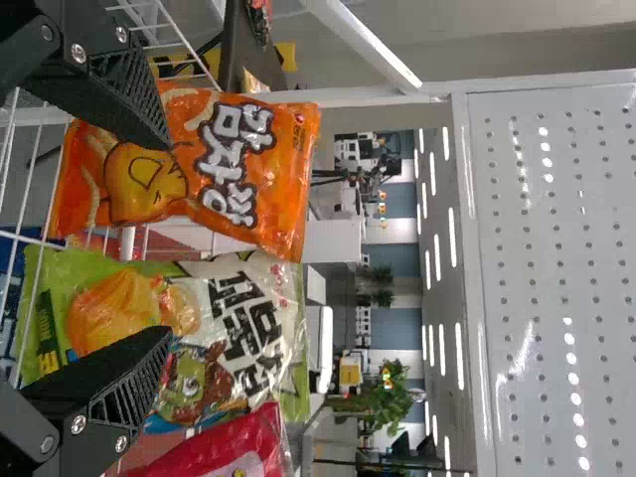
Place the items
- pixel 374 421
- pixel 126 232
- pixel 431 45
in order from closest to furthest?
1. pixel 126 232
2. pixel 431 45
3. pixel 374 421

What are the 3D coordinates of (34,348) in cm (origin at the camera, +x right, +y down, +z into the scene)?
(-21.5, 8.4, 29.0)

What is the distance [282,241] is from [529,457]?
277 mm

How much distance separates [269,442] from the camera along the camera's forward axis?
31.3 cm

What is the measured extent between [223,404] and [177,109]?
0.827 feet

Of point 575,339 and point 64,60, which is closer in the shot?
point 64,60

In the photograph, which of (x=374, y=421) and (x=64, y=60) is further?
(x=374, y=421)

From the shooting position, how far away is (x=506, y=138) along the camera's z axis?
37.6 cm

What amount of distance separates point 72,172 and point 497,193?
37.6 cm

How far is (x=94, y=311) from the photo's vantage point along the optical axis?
301 millimetres

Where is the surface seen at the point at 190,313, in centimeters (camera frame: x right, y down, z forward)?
(-10.9, 6.4, 32.2)

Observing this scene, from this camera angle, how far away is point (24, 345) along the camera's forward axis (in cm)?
29.2

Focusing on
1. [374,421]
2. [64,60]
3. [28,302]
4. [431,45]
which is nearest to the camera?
[64,60]

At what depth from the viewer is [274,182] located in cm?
36.0

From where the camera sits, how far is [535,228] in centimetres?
35.3

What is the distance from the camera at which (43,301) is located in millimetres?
295

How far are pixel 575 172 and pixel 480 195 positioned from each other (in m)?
0.09

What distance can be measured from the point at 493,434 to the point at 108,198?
376 mm

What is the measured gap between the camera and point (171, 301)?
12.61 inches

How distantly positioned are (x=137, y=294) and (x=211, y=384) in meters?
0.09

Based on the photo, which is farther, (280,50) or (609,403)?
(280,50)

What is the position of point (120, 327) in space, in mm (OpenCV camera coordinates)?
(-157, 71, 302)

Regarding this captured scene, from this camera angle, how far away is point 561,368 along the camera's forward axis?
1.072 feet
